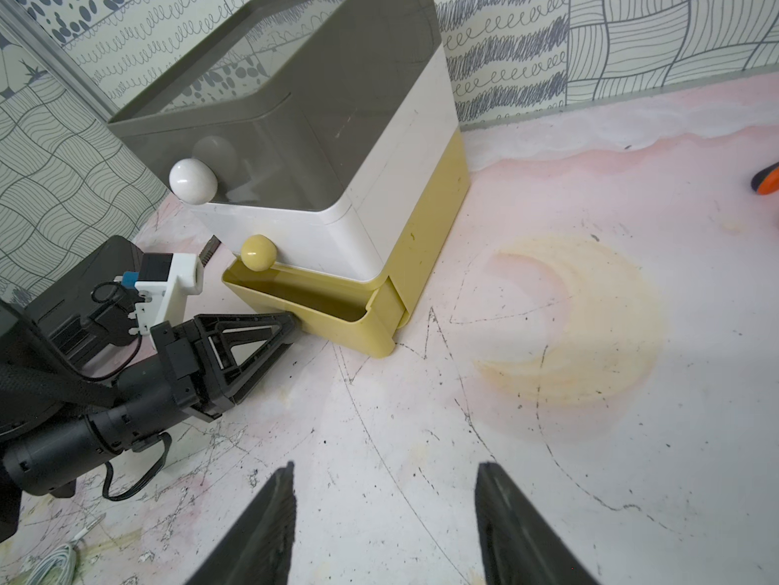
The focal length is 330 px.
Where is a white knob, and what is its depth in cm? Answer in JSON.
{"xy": [194, 183], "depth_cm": 22.2}
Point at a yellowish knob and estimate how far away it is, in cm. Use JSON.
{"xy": [260, 253], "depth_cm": 27.3}
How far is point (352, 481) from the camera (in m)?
0.259
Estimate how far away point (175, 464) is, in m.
0.331
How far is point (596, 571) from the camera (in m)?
0.184
